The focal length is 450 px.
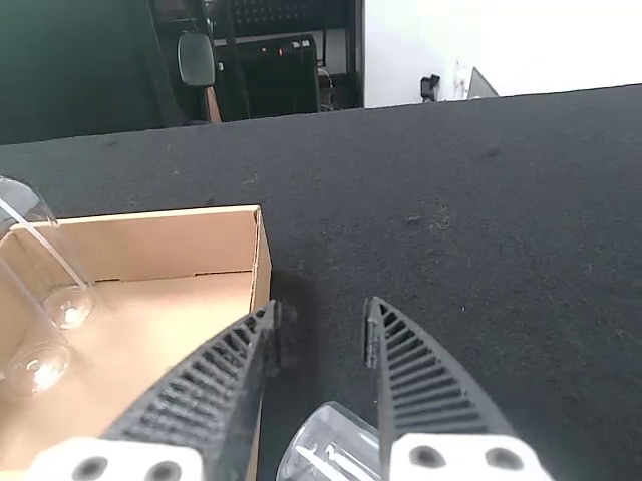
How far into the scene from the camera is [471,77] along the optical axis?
1.275m

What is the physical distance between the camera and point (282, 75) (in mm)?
1601

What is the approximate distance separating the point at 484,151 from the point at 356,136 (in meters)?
0.109

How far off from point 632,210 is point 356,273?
0.626ft

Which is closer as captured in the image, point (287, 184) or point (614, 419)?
point (614, 419)

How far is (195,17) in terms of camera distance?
1.123 meters

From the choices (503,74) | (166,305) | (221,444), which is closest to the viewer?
(221,444)

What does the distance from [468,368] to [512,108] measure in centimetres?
27.8

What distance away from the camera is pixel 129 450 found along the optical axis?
0.076m

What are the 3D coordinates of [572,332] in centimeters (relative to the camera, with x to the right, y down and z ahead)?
(13.6, 5.1, 24.2)

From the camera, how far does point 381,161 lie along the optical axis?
375 millimetres

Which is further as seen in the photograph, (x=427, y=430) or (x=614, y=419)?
(x=614, y=419)

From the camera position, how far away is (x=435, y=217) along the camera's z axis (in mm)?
318

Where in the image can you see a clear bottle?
(325, 445)

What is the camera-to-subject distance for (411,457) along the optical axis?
79 mm

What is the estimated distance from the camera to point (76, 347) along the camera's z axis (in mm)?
265

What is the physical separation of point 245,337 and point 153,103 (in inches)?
27.67

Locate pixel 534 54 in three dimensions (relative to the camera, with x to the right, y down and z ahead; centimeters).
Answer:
(45.5, -37.5, 94.7)
